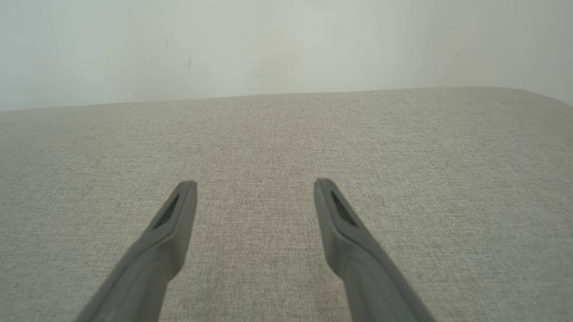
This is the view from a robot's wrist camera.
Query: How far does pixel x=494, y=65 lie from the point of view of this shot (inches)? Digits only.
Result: 20.9
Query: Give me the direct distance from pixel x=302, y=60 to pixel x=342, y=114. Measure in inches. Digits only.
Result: 10.2
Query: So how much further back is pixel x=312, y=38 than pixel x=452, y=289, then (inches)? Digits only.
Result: 14.5
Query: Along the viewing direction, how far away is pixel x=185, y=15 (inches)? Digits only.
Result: 18.9
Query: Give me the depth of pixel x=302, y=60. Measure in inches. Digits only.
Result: 20.5
